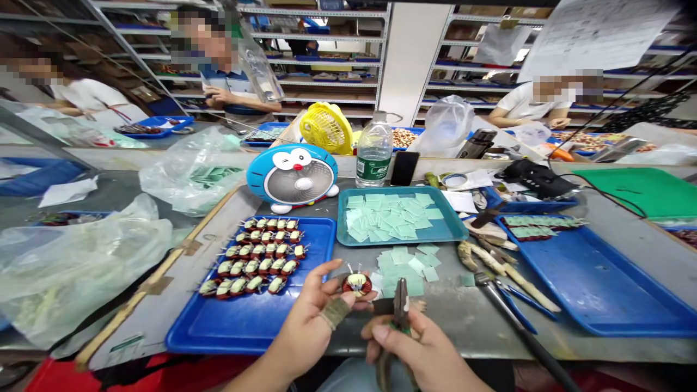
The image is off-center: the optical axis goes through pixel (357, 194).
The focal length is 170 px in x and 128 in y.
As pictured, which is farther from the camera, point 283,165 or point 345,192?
point 345,192

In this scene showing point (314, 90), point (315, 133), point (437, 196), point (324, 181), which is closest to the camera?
point (324, 181)

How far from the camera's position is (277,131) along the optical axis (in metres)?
0.892

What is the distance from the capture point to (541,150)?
2.191ft

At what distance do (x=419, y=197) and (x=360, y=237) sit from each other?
0.275m

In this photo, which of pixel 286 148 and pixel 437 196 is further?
pixel 437 196

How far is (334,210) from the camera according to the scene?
542mm

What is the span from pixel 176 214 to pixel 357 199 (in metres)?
0.592

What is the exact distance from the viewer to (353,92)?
1837mm

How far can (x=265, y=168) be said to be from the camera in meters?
0.389

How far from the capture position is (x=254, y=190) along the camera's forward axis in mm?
412

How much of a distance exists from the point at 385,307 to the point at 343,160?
0.518 meters

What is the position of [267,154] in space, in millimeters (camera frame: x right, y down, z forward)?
(-198, -116, 379)

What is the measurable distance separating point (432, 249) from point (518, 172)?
0.436 meters

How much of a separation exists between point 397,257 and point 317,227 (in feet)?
0.787

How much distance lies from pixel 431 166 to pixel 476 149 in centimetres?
17.6

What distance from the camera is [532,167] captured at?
0.527 m

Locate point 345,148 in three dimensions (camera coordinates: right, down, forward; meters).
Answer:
(-0.049, -0.252, 0.720)

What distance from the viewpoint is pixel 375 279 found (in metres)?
0.389

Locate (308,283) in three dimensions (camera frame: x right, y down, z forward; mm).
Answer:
(-68, 167, 241)

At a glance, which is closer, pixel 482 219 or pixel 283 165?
pixel 283 165

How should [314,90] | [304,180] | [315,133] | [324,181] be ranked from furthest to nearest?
[314,90] → [315,133] → [324,181] → [304,180]

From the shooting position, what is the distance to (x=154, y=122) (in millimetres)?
1024
